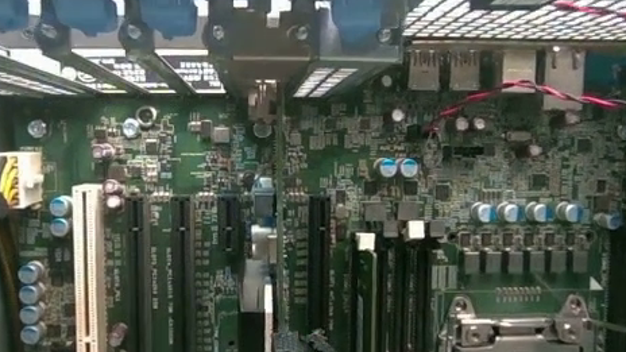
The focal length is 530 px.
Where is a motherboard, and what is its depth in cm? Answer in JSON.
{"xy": [212, 247], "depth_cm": 24.2}
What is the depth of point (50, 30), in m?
0.127
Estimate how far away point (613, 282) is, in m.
0.250
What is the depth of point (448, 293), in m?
0.247
